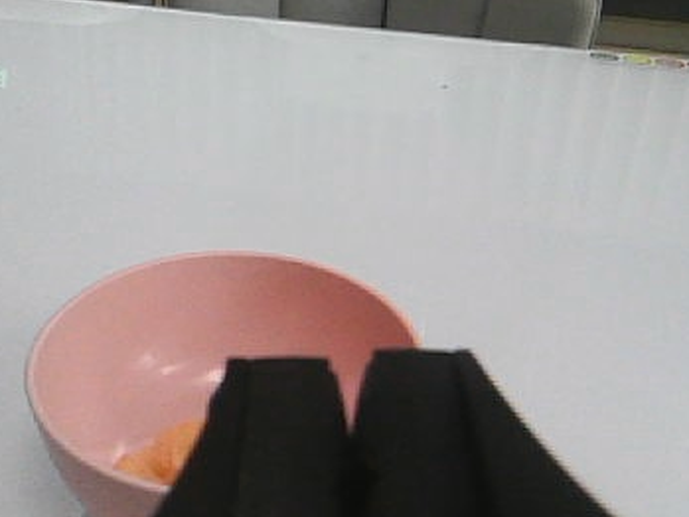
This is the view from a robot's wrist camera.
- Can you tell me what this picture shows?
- A robot's dark gripper fingers reach toward a rounded pink container with something orange inside, on a pale table.
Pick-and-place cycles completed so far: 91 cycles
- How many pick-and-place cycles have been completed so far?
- So far, 91 cycles have been completed.
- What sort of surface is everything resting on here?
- It is a smooth, pale whitish-grey tabletop.
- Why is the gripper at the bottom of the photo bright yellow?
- The gripper isn't yellow; its fingers look black.
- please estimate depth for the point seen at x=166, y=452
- 14.3 in
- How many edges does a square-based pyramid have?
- Eight edges
